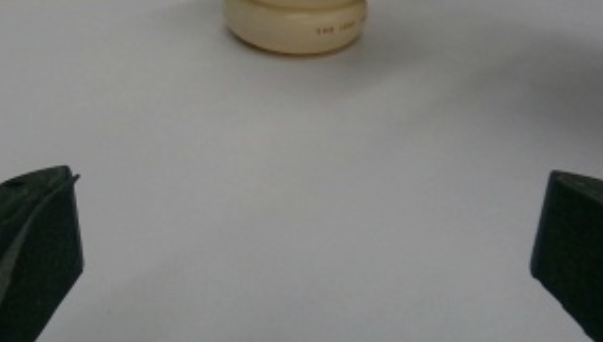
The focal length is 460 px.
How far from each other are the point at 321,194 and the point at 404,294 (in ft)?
0.191

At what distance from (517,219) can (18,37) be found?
0.322 metres

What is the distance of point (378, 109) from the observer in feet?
0.890

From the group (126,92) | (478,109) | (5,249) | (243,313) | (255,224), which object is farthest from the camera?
(478,109)

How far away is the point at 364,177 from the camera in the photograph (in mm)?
224

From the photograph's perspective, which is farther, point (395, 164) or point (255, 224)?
point (395, 164)

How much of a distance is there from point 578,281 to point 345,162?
0.147m

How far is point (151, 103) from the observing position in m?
0.253

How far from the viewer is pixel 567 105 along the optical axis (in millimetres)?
299

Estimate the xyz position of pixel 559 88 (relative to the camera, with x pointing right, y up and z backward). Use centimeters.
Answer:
(16.8, 5.4, -31.6)

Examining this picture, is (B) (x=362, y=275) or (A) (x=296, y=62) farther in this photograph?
(A) (x=296, y=62)

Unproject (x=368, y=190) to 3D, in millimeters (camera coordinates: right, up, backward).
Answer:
(30, -9, -217)

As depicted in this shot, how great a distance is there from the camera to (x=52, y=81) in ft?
0.853

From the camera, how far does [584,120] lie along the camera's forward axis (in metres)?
0.288

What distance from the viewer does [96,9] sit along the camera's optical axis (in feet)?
1.124

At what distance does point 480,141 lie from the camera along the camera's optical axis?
0.259m

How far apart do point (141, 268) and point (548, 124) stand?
0.786 feet

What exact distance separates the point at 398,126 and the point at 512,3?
0.255 meters

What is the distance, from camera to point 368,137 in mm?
250

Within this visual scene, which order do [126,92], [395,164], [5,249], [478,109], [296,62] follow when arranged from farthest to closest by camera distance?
[296,62] → [478,109] → [126,92] → [395,164] → [5,249]

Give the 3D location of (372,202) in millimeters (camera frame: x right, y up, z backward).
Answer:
(31, -14, -211)

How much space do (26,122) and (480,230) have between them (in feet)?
0.744

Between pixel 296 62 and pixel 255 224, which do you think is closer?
pixel 255 224
